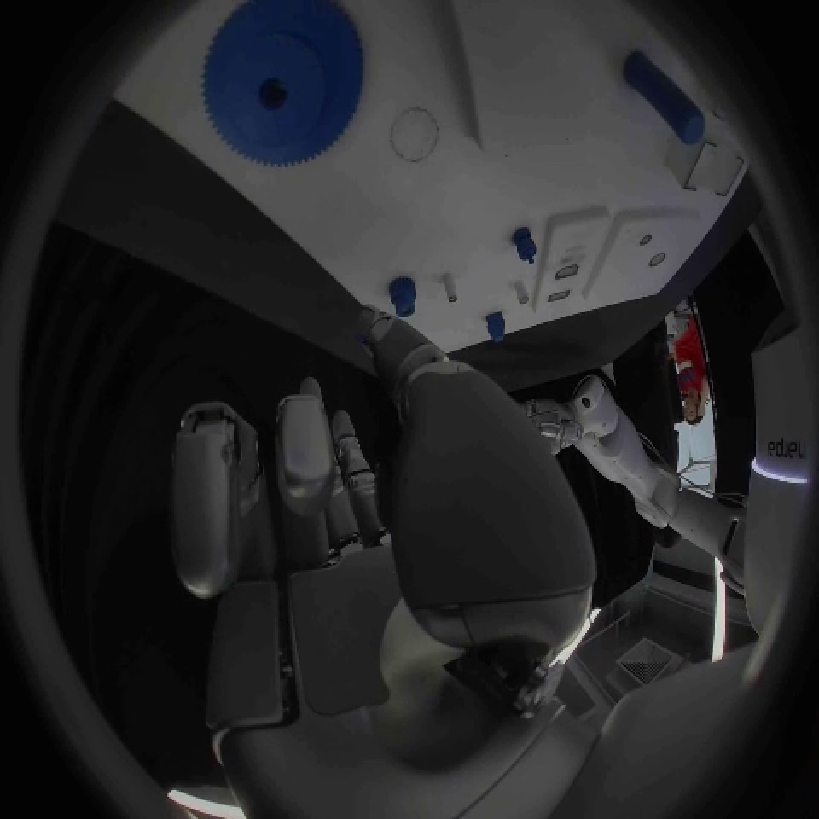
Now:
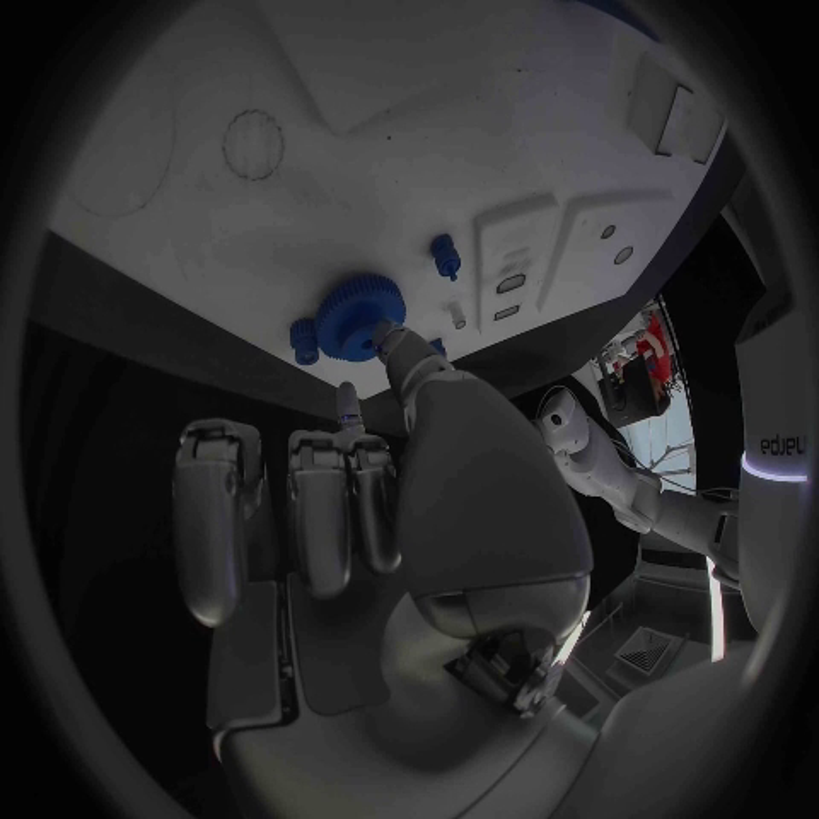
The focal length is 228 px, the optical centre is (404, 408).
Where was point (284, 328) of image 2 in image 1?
[384, 284]
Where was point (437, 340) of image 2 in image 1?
[497, 313]
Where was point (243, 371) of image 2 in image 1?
[329, 320]
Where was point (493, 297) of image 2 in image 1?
[551, 282]
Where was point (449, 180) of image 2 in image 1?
[537, 189]
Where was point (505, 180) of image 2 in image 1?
[574, 194]
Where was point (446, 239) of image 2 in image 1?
[525, 231]
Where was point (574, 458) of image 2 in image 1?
[602, 441]
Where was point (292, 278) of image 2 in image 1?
[406, 242]
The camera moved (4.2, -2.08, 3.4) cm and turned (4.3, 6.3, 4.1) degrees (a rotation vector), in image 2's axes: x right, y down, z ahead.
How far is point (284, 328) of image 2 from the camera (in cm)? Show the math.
Match in image 1: (384, 284)
Lens distortion: too large to triangulate
Estimated depth ≈ 14.1 cm
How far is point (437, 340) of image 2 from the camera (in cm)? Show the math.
Match in image 1: (497, 313)
Lens distortion: too large to triangulate
Estimated depth ≈ 21.6 cm
